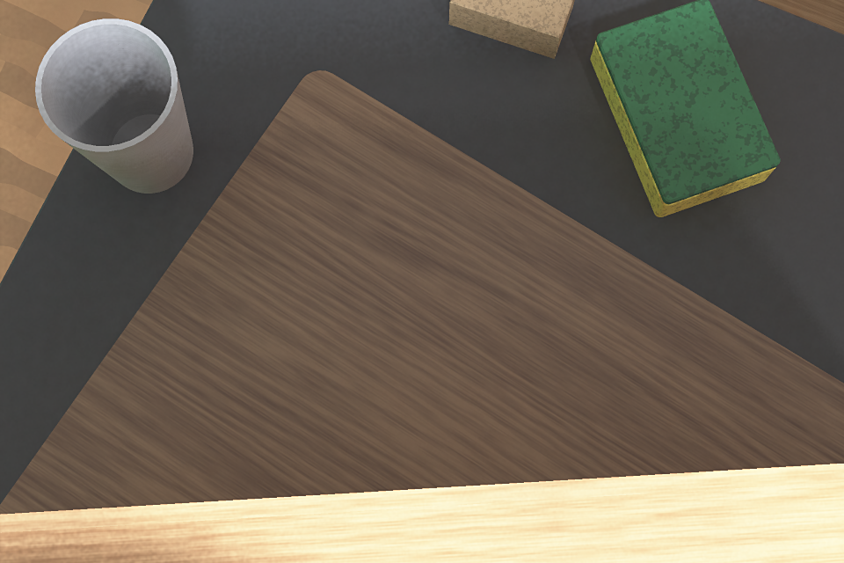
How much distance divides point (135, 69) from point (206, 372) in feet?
0.557

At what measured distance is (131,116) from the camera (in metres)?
0.725

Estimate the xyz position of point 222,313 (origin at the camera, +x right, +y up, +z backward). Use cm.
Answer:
(-11.2, -1.8, -70.3)

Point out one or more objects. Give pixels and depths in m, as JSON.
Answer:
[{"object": "cup", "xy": [118, 103], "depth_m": 0.706}]

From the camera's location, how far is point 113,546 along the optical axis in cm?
27.3

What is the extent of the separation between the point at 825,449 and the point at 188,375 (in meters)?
0.353

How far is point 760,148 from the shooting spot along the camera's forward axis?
0.691 meters

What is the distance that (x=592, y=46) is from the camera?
0.741 meters

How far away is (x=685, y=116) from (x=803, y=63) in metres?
0.096

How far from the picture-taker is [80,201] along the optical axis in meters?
0.720

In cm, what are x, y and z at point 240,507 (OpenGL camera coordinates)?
(-4.0, -4.9, -27.4)

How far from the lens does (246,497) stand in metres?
0.679

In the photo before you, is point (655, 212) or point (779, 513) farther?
point (655, 212)

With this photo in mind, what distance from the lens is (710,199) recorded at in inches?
28.11

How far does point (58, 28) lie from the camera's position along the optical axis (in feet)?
5.356

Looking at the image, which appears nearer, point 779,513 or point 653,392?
point 779,513

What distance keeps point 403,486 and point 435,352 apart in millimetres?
76

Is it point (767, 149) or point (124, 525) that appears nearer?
point (124, 525)
